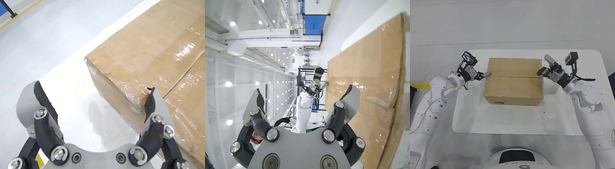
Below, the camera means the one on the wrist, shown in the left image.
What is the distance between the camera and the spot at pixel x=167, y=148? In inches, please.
3.0 in
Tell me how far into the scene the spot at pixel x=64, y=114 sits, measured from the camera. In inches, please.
11.2 in
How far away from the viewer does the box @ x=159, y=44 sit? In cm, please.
13.6 cm
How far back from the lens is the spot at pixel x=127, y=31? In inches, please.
5.9 in
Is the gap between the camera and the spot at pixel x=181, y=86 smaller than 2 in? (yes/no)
no
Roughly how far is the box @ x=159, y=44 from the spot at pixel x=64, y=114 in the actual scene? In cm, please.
27.0 cm
